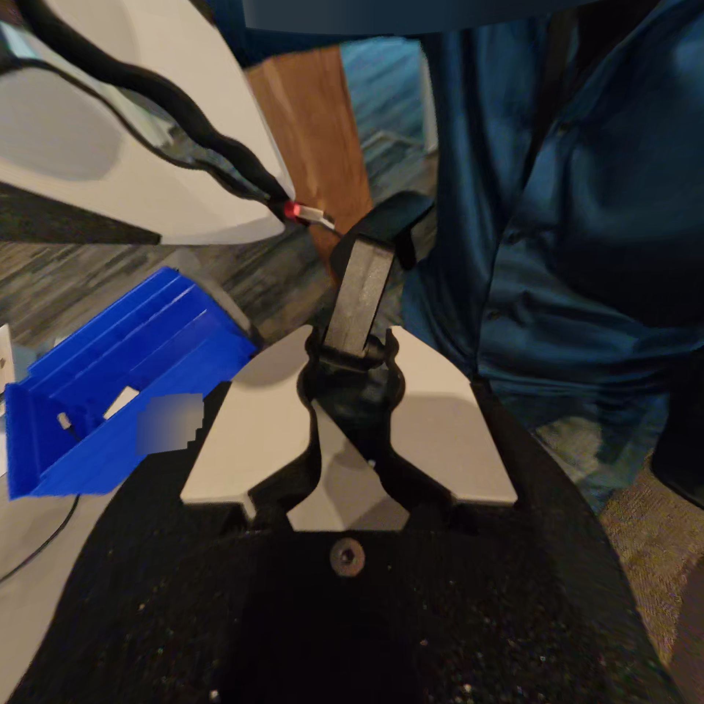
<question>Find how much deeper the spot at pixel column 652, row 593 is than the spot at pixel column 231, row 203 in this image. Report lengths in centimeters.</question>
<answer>64.1</answer>
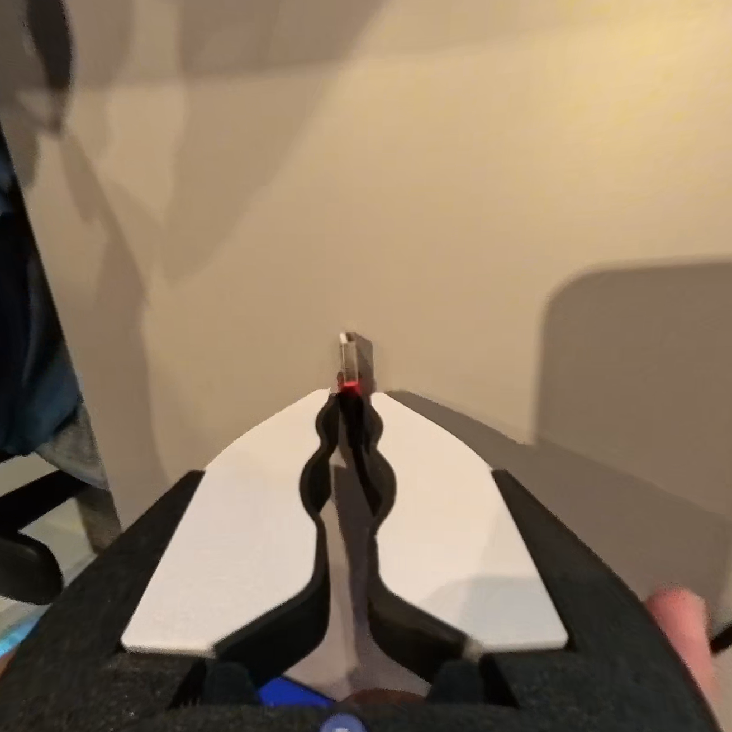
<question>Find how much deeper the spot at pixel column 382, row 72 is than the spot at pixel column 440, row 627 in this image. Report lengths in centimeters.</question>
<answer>6.0</answer>
